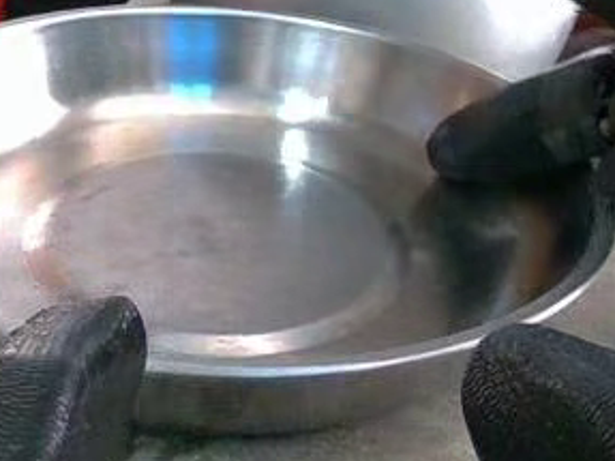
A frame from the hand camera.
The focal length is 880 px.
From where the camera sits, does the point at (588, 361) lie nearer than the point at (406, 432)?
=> yes
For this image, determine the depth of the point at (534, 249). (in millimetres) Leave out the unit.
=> 232
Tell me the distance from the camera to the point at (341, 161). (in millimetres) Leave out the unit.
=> 293
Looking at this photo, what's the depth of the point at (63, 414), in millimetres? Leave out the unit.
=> 69
